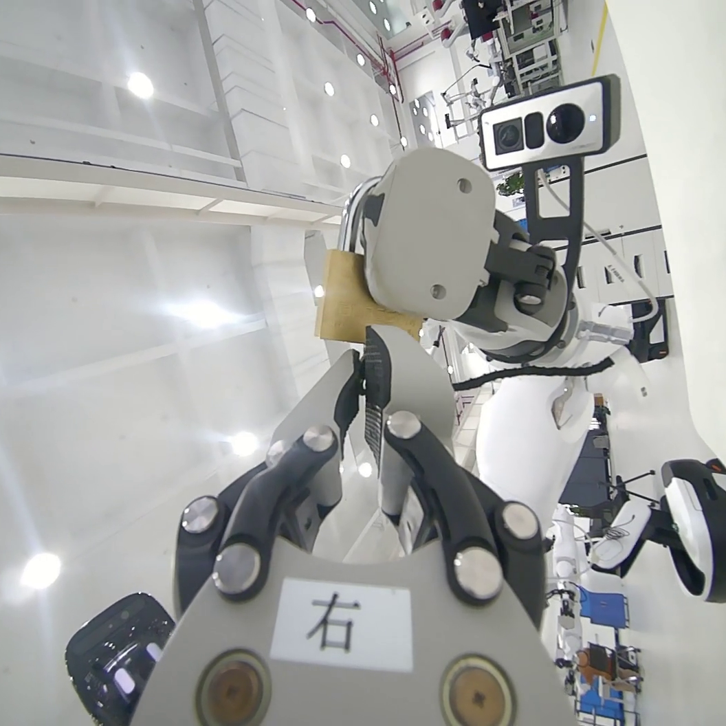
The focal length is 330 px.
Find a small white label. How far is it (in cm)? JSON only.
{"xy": [325, 623], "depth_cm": 5.6}
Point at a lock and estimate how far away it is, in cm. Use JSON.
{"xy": [346, 309], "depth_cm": 13.3}
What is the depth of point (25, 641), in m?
1.648
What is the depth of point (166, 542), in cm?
253.3
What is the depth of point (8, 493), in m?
1.746
